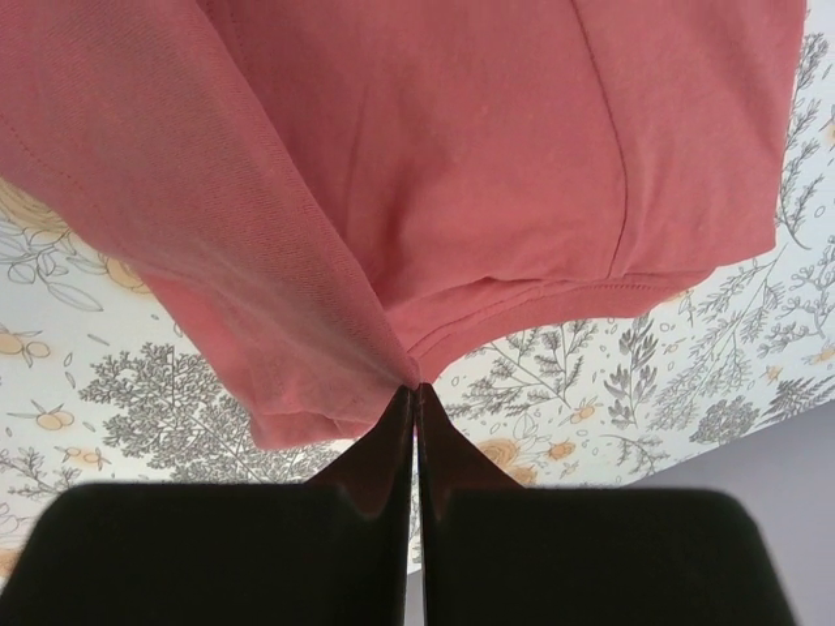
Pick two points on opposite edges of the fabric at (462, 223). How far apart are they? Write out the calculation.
Real size ≈ 30.1 cm
Edge pixels: (69, 223), (773, 223)
Size in pixels = 773 - 69 = 704 px
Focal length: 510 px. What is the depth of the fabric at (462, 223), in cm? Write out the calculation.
Distance = focal length · real size / size in pixels = 510 · 30.1 / 704 = 21.8 cm
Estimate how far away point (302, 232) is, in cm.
13.3
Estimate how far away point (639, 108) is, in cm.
20.2
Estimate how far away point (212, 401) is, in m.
0.252
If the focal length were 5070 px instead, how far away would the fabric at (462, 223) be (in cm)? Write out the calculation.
Distance = focal length · real size / size in pixels = 5070 · 30.1 / 704 = 216.8 cm
